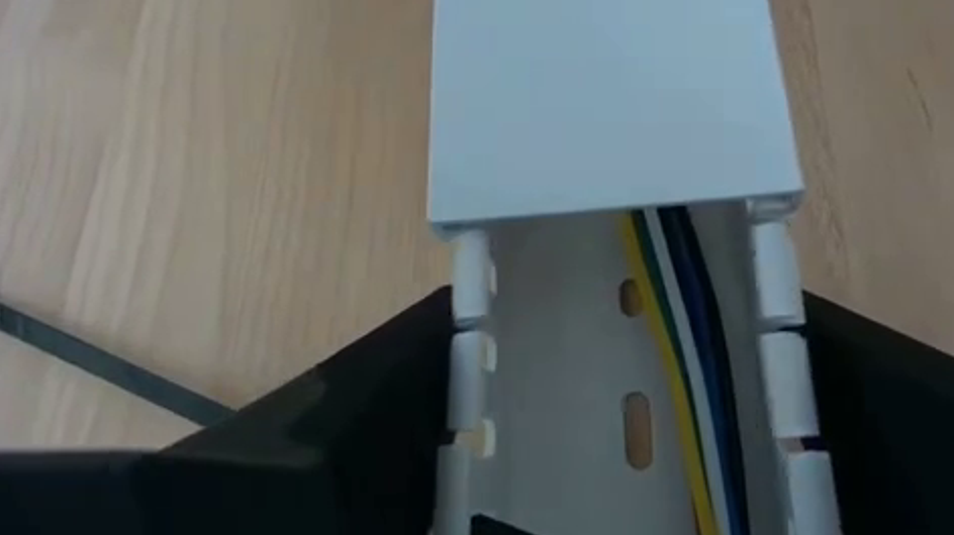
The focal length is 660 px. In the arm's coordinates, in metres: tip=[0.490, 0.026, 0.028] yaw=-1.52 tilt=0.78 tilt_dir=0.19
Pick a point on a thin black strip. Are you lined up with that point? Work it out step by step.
Thin black strip: at (37, 334)
Going straight down, the gripper lands at: (633, 338)
Offset right in the image ~ -0.132 m
Offset up in the image ~ 0.004 m
Image right, in the arm's axes = (cos(yaw), sin(yaw)) = (cos(-1.52), sin(-1.52)) = (0.051, -0.999)
Image up, in the arm's axes = (-sin(yaw), cos(yaw)) = (0.999, 0.051)
Move = offset right * image right + offset up * image up = -0.132 * (0.051, -0.999) + 0.004 * (0.999, 0.051) = (-0.003, 0.132) m
Target = tip + move = (0.490, 0.026) + (-0.003, 0.132) = (0.487, 0.158) m
Distance to move = sqrt((-0.003)**2 + 0.132**2) = 0.132 m
Lined up (within 0.02 m)? 0.132 >= 0.02, so no
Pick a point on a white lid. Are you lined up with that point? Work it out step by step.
White lid: at (593, 33)
Going straight down, the gripper lands at: (633, 338)
Offset right in the image ~ -0.002 m
Offset up in the image ~ 0.032 m
Image right, in the arm's axes = (cos(yaw), sin(yaw)) = (cos(-1.52), sin(-1.52)) = (0.051, -0.999)
Image up, in the arm's axes = (-sin(yaw), cos(yaw)) = (0.999, 0.051)
Move = offset right * image right + offset up * image up = -0.002 * (0.051, -0.999) + 0.032 * (0.999, 0.051) = (0.032, 0.004) m
Target = tip + move = (0.490, 0.026) + (0.032, 0.004) = (0.522, 0.030) m
Distance to move = sqrt(0.032**2 + 0.004**2) = 0.032 m
Lined up (within 0.02 m)? 0.032 >= 0.02, so no
